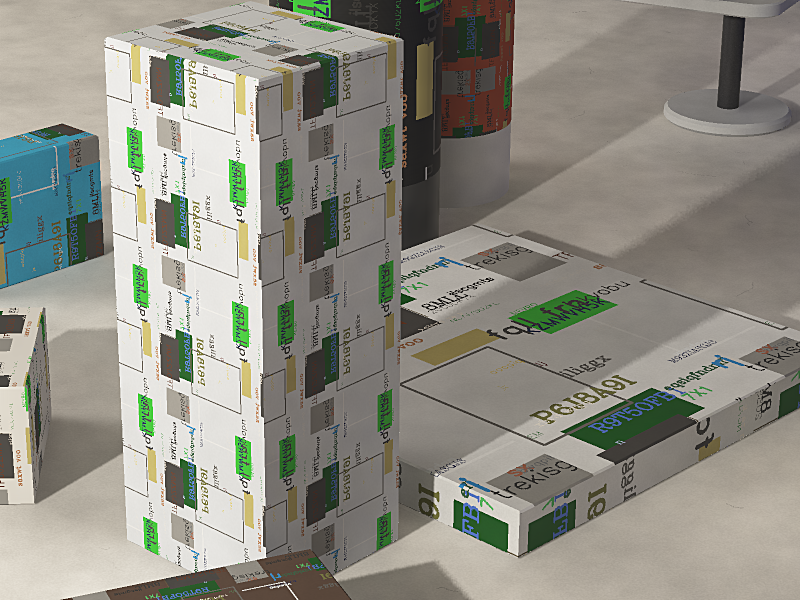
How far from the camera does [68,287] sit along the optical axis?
3.351ft

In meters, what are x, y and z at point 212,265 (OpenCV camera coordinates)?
(-0.064, -0.012, 0.706)

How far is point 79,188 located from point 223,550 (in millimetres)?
338

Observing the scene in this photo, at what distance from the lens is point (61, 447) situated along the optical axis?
859 mm

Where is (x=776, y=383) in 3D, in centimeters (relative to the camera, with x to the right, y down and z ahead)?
(16.0, 3.6, 88.0)

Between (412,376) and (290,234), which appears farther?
(412,376)

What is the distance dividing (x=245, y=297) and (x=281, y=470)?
0.067 meters

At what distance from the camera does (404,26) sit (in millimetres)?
1012

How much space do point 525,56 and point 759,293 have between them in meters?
0.434

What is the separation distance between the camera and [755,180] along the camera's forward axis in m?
1.181

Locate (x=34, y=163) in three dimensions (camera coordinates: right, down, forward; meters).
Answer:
(-0.179, -0.067, 1.011)

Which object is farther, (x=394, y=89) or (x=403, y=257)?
(x=403, y=257)

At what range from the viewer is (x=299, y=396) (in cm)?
72.2

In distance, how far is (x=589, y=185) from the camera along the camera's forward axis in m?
1.170

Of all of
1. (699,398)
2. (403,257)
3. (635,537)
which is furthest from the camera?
(403,257)

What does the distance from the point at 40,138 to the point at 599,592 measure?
0.418 m

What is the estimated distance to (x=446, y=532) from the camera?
0.796 metres

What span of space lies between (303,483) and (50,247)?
1.118 feet

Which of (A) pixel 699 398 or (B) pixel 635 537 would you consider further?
(A) pixel 699 398

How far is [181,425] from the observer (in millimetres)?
743

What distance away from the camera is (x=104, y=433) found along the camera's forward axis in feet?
2.861

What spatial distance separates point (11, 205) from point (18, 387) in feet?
0.765

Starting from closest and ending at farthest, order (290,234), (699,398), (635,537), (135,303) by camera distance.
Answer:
1. (290,234)
2. (135,303)
3. (635,537)
4. (699,398)
